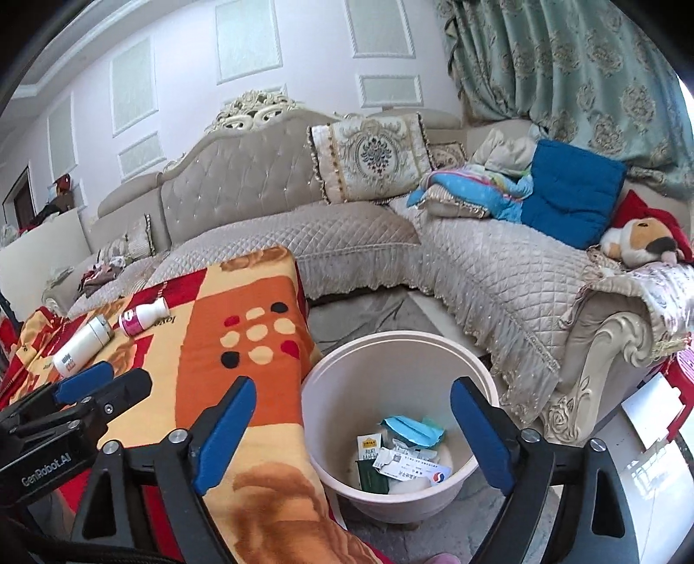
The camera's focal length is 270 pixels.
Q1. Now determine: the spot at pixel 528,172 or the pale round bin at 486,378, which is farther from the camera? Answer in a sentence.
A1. For the spot at pixel 528,172 versus the pale round bin at 486,378, the deeper object is the spot at pixel 528,172.

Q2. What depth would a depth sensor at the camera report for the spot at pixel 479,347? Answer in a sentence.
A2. Along the camera's viewing axis, the spot at pixel 479,347 is 0.886 m out.

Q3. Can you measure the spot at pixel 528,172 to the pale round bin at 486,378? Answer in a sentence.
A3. A string stretched from the spot at pixel 528,172 to the pale round bin at 486,378 would measure 1.048 m.

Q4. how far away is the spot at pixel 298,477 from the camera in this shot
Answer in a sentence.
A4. The distance between the lens and the spot at pixel 298,477 is 0.184 m.

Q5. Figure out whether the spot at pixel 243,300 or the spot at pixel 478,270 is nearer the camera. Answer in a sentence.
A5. Of the spot at pixel 478,270 and the spot at pixel 243,300, the camera is closer to the spot at pixel 243,300.

